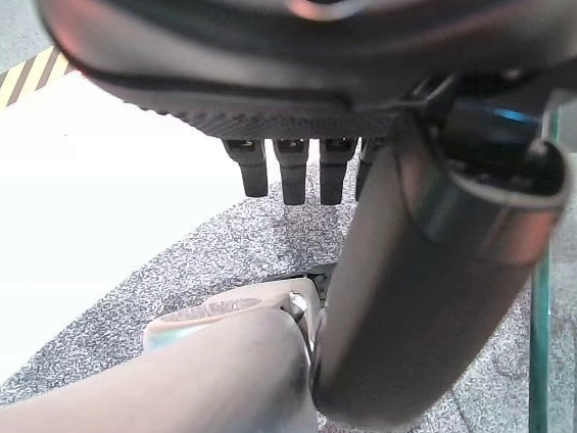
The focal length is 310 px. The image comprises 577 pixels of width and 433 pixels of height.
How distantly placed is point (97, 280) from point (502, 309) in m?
0.551

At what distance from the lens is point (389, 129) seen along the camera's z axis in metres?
0.064

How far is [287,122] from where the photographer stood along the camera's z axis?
76 mm

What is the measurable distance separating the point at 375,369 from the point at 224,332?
0.056 metres

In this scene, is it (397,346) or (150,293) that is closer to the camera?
(397,346)

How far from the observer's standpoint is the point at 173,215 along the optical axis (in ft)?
1.688

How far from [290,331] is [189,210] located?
42.9cm

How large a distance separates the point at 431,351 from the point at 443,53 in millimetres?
60

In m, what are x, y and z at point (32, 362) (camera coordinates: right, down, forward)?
(-0.367, 0.209, 0.458)

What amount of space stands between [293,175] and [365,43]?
4.99 inches

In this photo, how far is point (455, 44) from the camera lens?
4.9 centimetres

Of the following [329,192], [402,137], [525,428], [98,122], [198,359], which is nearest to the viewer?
[402,137]

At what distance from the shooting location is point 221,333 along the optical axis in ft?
0.356

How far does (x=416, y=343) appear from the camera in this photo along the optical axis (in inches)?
2.66

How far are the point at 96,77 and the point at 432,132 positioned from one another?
0.063 metres

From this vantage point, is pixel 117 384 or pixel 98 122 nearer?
pixel 117 384

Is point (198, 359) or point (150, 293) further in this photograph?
point (150, 293)

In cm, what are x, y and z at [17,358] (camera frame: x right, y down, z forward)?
(-38.9, 20.5, 45.9)

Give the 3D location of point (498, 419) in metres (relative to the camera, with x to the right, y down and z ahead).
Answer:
(0.309, 0.298, 0.436)

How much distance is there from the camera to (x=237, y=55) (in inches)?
2.12

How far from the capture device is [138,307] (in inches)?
18.92

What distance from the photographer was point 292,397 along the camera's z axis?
9.5 centimetres

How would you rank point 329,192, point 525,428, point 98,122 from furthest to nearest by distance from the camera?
point 98,122 → point 525,428 → point 329,192
